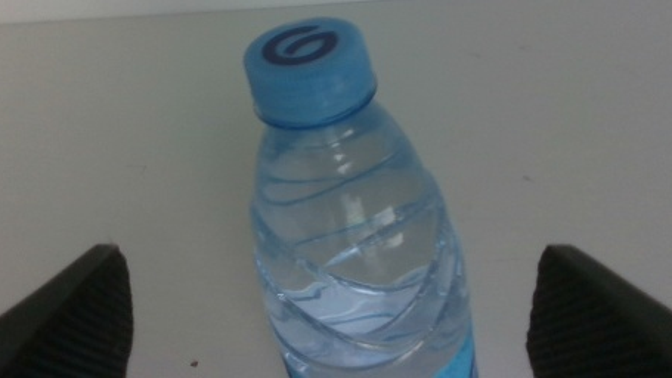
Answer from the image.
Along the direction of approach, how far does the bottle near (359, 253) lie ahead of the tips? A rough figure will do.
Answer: 2 inches
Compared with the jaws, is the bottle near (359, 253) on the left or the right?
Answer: Right
